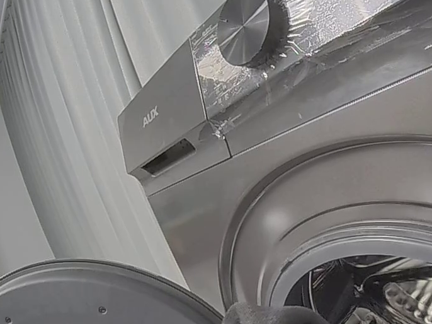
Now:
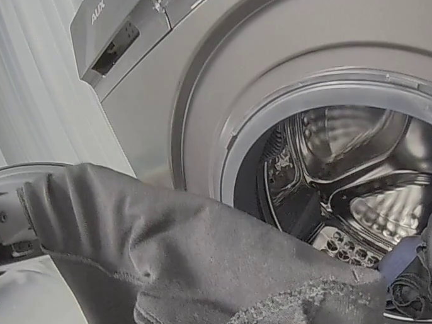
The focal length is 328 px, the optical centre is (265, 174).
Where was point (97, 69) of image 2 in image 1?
[146, 168]
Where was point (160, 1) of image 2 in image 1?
[221, 129]
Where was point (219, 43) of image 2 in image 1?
[279, 177]
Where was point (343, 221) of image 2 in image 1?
[376, 304]
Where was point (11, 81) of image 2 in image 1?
[43, 128]
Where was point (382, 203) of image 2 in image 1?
[415, 289]
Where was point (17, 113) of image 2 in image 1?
[47, 159]
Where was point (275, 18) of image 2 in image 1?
[339, 167]
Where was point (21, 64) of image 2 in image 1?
[54, 114]
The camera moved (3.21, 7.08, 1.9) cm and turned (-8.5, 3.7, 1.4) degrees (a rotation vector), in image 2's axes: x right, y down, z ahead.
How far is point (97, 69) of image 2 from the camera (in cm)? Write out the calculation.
Match in image 1: (146, 168)
Lens distortion: too large to triangulate
Depth by eye ~ 37.9 cm
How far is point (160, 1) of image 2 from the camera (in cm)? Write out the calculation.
Match in image 1: (221, 129)
Lens distortion: too large to triangulate
Depth by eye ~ 26.2 cm
